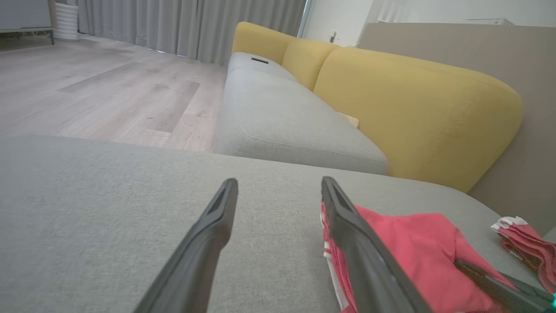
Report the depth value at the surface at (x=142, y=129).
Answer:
Around 42.6 inches.
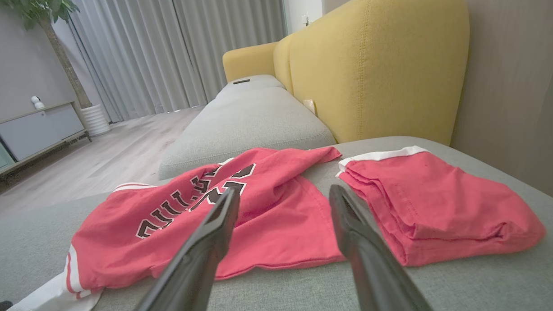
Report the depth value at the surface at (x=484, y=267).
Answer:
Around 6.9 inches.
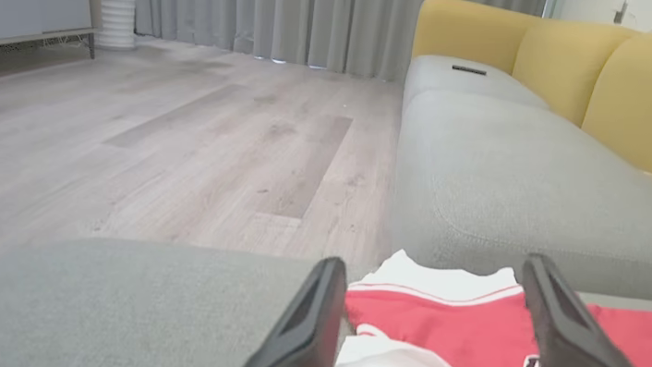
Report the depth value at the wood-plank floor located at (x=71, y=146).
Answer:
Around 63.9 inches.
